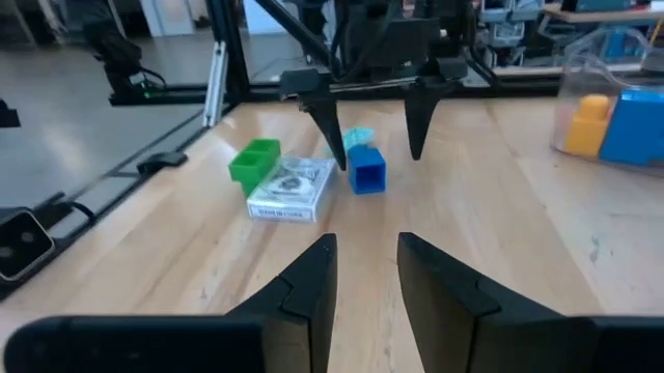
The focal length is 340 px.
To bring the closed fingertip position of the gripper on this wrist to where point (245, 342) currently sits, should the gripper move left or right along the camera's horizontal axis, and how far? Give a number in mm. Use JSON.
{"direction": "left", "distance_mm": 20}

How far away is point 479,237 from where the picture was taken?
0.269 m

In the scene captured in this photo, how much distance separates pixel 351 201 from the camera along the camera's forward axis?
0.326 meters

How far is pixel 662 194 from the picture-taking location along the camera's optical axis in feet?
0.976

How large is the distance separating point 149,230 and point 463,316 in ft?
1.043

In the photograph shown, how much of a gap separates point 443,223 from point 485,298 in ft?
0.771

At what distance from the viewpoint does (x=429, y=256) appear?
8.5 cm

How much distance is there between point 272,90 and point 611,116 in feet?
1.600

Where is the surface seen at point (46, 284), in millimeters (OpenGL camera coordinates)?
(-228, -77, -262)

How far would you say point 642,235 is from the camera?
25.7 cm

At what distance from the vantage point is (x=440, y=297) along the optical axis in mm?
71

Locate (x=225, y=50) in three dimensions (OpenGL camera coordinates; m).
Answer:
(-0.182, 0.231, -0.558)

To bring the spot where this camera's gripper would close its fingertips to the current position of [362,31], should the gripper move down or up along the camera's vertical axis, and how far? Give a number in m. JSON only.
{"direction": "up", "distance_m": 0.151}

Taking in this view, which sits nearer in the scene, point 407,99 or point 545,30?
point 407,99

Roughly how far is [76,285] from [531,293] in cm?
33.5

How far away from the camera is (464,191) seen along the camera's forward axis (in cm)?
32.7

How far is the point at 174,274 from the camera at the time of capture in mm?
261

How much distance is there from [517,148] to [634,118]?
10.5 cm

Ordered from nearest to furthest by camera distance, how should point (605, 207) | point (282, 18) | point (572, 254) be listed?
point (572, 254)
point (605, 207)
point (282, 18)

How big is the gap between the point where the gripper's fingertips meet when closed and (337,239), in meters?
0.174

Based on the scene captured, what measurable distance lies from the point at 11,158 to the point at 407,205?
315.2 cm

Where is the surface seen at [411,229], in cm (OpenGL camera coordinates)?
(6.6, -3.6, -28.4)

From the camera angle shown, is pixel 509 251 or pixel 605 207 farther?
pixel 605 207

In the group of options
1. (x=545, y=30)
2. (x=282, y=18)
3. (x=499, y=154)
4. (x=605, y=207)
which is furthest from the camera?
(x=545, y=30)

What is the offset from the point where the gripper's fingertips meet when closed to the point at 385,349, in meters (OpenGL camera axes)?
(0.020, -0.077, -0.086)

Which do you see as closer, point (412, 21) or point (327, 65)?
point (412, 21)

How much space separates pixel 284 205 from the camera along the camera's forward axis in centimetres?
29.6
